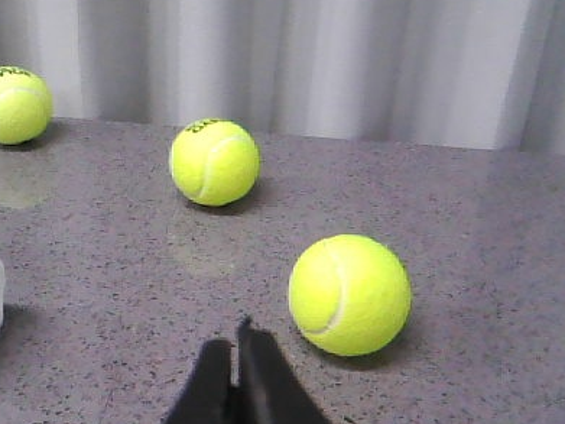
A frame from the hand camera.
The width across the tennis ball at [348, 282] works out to 6.5 cm.
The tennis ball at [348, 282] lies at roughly 36.8 cm from the camera.
